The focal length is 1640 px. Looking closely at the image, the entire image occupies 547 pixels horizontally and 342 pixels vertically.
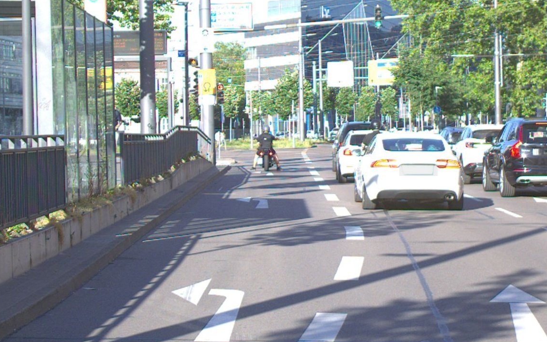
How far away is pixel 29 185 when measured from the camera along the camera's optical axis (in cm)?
1598

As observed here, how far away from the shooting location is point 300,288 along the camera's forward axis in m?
15.7

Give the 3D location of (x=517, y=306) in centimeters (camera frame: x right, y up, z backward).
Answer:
(211, -117, -1427)

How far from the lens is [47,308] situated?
1294 centimetres

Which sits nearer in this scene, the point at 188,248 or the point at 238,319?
the point at 238,319

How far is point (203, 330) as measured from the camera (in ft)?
40.7

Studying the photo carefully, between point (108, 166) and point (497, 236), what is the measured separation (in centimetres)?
562

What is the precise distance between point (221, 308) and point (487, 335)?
2.58 metres

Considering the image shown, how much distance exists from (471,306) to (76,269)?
160 inches

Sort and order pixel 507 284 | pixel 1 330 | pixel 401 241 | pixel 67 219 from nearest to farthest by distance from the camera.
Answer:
1. pixel 1 330
2. pixel 507 284
3. pixel 67 219
4. pixel 401 241

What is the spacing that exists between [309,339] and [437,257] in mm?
7933

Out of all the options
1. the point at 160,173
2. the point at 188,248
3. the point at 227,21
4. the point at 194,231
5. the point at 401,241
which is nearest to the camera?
the point at 188,248

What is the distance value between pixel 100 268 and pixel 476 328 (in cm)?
480

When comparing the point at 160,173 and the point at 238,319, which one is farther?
the point at 160,173

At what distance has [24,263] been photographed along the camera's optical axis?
48.6 ft

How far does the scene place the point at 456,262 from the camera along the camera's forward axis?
19000 mm

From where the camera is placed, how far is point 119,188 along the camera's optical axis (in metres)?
23.5

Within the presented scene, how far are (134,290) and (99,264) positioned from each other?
1429 mm

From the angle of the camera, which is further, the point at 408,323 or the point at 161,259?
the point at 161,259

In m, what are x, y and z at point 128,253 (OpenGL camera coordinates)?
(-1.67, -0.94, -18.90)

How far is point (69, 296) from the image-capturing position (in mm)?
13912

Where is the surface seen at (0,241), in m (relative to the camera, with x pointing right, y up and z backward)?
(-2.40, -0.61, -14.46)

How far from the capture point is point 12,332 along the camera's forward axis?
11.6 m
